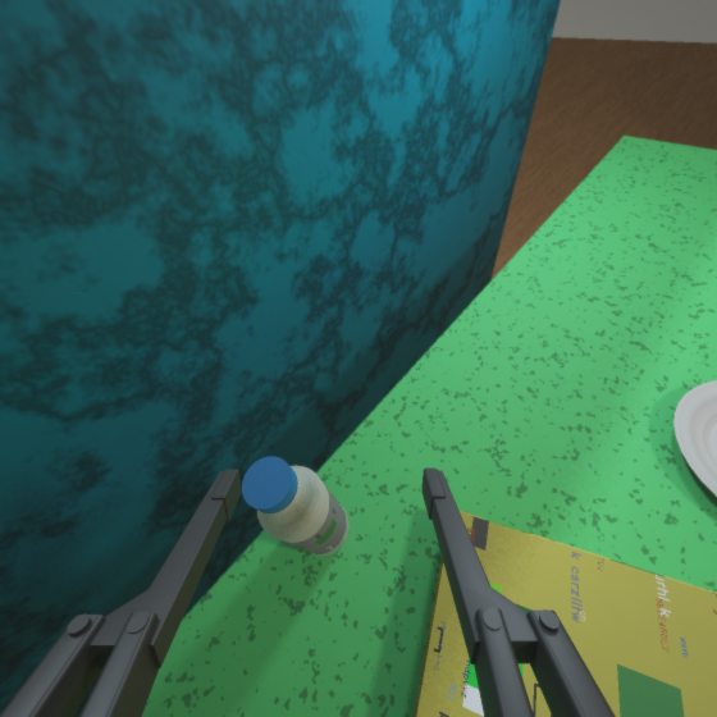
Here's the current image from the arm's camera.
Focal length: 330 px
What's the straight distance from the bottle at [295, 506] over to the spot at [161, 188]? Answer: Around 28.5 cm.
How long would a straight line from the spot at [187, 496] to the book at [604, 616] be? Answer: Around 52.3 cm.
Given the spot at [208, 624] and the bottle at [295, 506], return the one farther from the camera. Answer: The spot at [208, 624].
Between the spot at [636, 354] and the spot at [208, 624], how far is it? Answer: Around 51.7 cm.
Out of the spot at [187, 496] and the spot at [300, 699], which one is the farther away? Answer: The spot at [187, 496].
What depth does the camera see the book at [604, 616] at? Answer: Around 23.1 cm.
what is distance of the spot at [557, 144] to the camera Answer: Around 220.7 cm.
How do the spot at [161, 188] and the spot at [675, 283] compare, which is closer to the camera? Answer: The spot at [161, 188].
